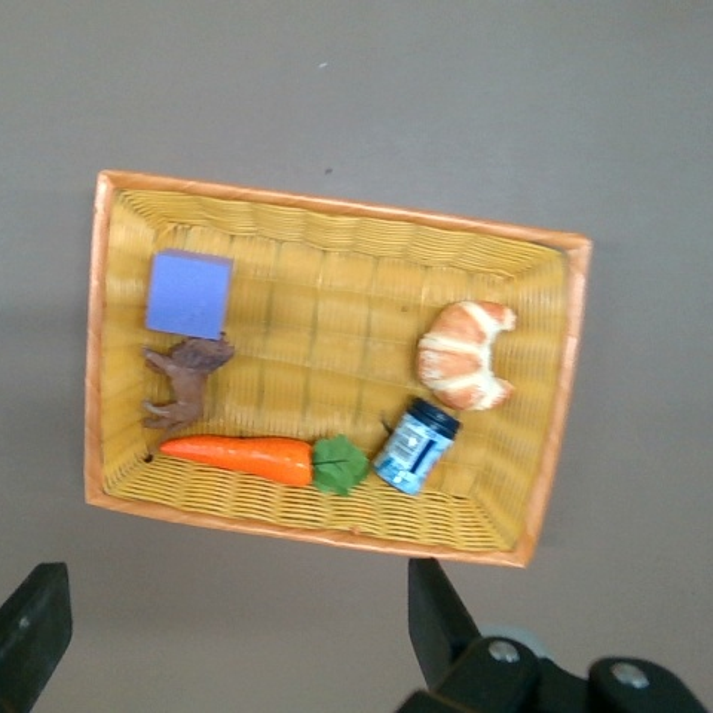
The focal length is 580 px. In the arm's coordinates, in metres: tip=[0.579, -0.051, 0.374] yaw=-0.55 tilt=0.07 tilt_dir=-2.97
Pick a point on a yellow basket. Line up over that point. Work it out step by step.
Yellow basket: pixel (340, 281)
Where the gripper would land: (285, 358)
Offset right in the picture ~ 0.050 m
Offset up in the picture ~ 0.069 m
Picture right, in the arm's axes = (cos(yaw), sin(yaw)) = (cos(-0.55), sin(-0.55)) = (0.853, -0.523)
Picture up, in the arm's axes = (-sin(yaw), cos(yaw)) = (0.523, 0.853)
Move = offset right * picture right + offset up * picture up = 0.050 * (0.853, -0.523) + 0.069 * (0.523, 0.853) = (0.079, 0.033) m
New position = tip + move = (0.579, -0.051) + (0.079, 0.033) = (0.658, -0.018) m
Length of the move = sqrt(0.079**2 + 0.033**2) = 0.086 m
Lined up already (within 0.02 m)? 0.086 >= 0.02, so no
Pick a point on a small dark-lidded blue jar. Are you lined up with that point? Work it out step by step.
Small dark-lidded blue jar: pixel (427, 430)
Where the gripper would land: (285, 358)
Offset right in the picture ~ 0.122 m
Offset up in the picture ~ -0.057 m
Picture right, in the arm's axes = (cos(yaw), sin(yaw)) = (cos(-0.55), sin(-0.55)) = (0.853, -0.523)
Picture up, in the arm's axes = (-sin(yaw), cos(yaw)) = (0.523, 0.853)
Move = offset right * picture right + offset up * picture up = 0.122 * (0.853, -0.523) + (-0.057) * (0.523, 0.853) = (0.074, -0.112) m
New position = tip + move = (0.579, -0.051) + (0.074, -0.112) = (0.653, -0.163) m
Length of the move = sqrt(0.074**2 + (-0.112)**2) = 0.134 m
Lined up (within 0.02 m)? 0.134 >= 0.02, so no
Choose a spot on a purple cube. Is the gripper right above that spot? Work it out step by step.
Purple cube: pixel (189, 293)
Where the gripper would land: (285, 358)
Offset right in the picture ~ -0.073 m
Offset up in the picture ~ 0.063 m
Picture right, in the arm's axes = (cos(yaw), sin(yaw)) = (cos(-0.55), sin(-0.55)) = (0.853, -0.523)
Picture up, in the arm's axes = (-sin(yaw), cos(yaw)) = (0.523, 0.853)
Move = offset right * picture right + offset up * picture up = -0.073 * (0.853, -0.523) + 0.063 * (0.523, 0.853) = (-0.029, 0.092) m
New position = tip + move = (0.579, -0.051) + (-0.029, 0.092) = (0.550, 0.041) m
Length of the move = sqrt((-0.029)**2 + 0.092**2) = 0.096 m
Lined up (within 0.02 m)? 0.096 >= 0.02, so no
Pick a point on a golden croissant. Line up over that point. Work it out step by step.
Golden croissant: pixel (456, 348)
Where the gripper would land: (285, 358)
Offset right in the picture ~ 0.144 m
Offset up in the picture ~ 0.014 m
Picture right, in the arm's axes = (cos(yaw), sin(yaw)) = (cos(-0.55), sin(-0.55)) = (0.853, -0.523)
Picture up, in the arm's axes = (-sin(yaw), cos(yaw)) = (0.523, 0.853)
Move = offset right * picture right + offset up * picture up = 0.144 * (0.853, -0.523) + 0.014 * (0.523, 0.853) = (0.130, -0.063) m
New position = tip + move = (0.579, -0.051) + (0.130, -0.063) = (0.709, -0.114) m
Length of the move = sqrt(0.130**2 + (-0.063)**2) = 0.144 m
Lined up already (within 0.02 m)? 0.144 >= 0.02, so no
